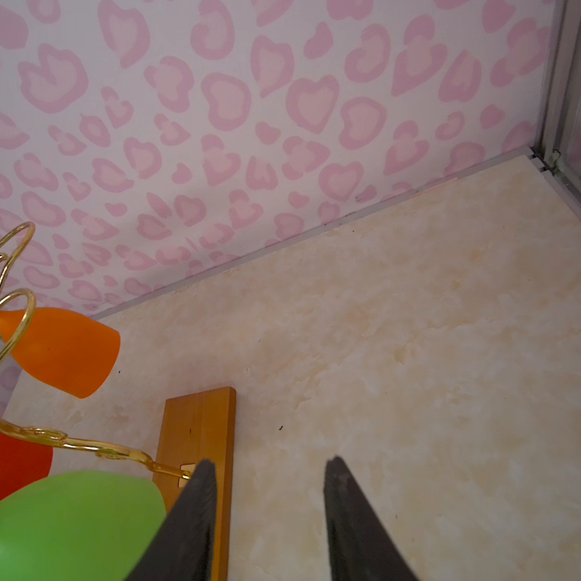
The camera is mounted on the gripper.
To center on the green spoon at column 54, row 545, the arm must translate left.
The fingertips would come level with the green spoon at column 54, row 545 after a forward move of four centimetres.
